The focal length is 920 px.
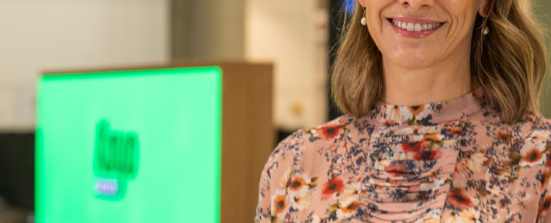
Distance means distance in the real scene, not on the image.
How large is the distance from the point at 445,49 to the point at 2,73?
24.3ft

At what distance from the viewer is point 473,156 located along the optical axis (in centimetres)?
111

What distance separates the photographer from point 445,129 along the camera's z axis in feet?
3.71

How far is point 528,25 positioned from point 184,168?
1.35m

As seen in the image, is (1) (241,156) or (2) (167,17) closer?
(1) (241,156)

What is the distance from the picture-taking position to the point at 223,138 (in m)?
2.20

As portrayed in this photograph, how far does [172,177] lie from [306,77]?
7.52 m

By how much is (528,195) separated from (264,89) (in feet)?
3.96

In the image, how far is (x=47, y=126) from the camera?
9.76 ft

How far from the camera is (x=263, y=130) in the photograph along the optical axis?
7.27ft

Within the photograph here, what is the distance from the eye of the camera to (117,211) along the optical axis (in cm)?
263

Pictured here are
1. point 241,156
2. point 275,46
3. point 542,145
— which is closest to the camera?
point 542,145

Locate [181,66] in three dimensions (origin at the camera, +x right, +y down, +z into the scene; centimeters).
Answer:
(-24, -11, 235)

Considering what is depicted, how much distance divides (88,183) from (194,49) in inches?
200

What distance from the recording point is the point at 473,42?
116 cm

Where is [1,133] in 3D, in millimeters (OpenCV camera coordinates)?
(-1553, 125, 5140)

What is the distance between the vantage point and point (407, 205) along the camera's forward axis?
111 centimetres

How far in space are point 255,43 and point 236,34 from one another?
7.43 ft

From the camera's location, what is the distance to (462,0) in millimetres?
1087

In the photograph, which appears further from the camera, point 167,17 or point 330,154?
point 167,17

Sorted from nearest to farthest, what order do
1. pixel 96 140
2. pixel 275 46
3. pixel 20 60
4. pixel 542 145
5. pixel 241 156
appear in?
pixel 542 145 → pixel 241 156 → pixel 96 140 → pixel 20 60 → pixel 275 46

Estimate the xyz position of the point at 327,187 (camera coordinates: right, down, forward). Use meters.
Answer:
(0.06, 0.10, 1.17)

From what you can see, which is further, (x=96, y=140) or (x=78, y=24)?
(x=78, y=24)
